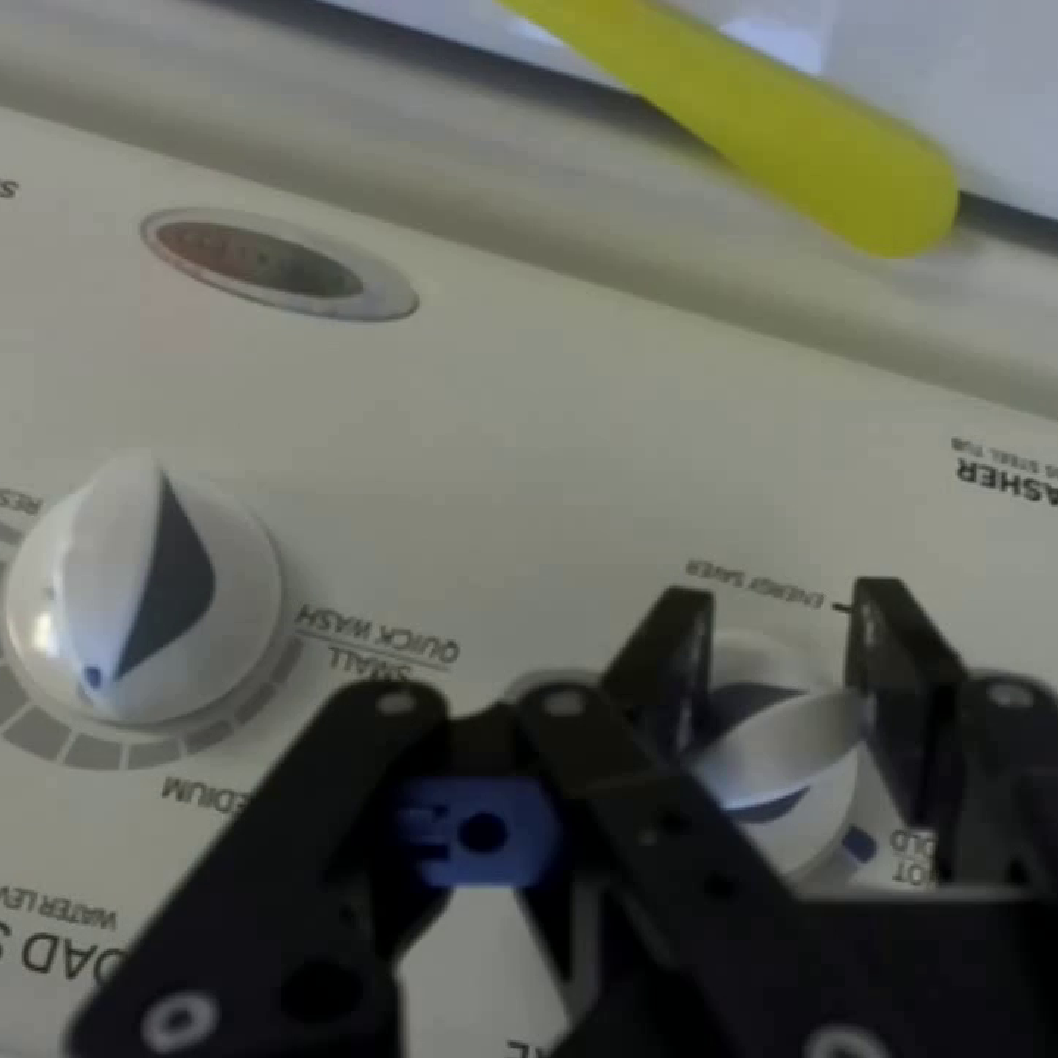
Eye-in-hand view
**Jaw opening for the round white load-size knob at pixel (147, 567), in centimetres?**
3.9 cm

